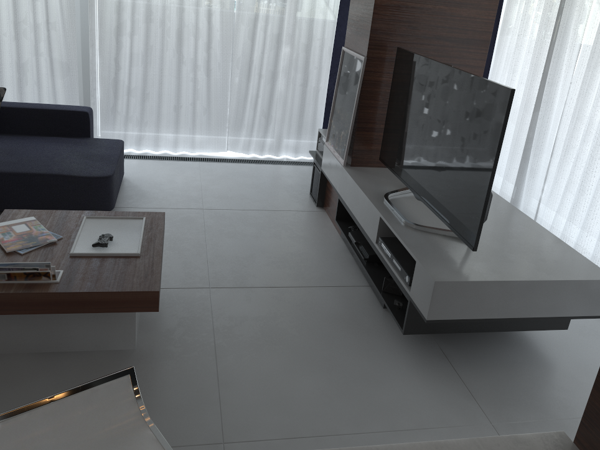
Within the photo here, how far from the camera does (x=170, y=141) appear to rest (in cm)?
495

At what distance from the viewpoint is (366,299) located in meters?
3.06

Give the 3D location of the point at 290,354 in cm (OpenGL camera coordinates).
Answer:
(-4, -59, -256)

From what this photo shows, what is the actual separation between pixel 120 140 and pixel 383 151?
208 cm

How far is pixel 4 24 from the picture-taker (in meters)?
4.33

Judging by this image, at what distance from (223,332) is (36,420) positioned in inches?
58.5

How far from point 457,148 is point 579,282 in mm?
783

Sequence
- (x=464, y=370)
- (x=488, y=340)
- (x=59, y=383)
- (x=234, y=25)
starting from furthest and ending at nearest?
(x=234, y=25), (x=488, y=340), (x=464, y=370), (x=59, y=383)

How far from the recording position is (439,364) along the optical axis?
261 centimetres

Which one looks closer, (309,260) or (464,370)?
(464,370)

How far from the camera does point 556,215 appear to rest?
384cm

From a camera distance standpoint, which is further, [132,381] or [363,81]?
[363,81]

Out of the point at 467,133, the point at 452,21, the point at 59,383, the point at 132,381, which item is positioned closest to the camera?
the point at 132,381

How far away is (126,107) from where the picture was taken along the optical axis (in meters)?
4.72

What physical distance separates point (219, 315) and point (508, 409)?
137 cm

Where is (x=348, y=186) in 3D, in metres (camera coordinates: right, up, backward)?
(0.30, 0.24, -3.41)

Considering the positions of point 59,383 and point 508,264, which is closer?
point 59,383

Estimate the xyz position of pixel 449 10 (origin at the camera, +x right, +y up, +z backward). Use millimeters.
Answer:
(905, 1292, -3231)

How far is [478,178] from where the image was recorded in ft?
7.61

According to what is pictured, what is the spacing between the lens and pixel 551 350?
2808 mm

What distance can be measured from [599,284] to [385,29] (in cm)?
180

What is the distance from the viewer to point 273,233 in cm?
368

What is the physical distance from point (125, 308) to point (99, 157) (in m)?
1.84
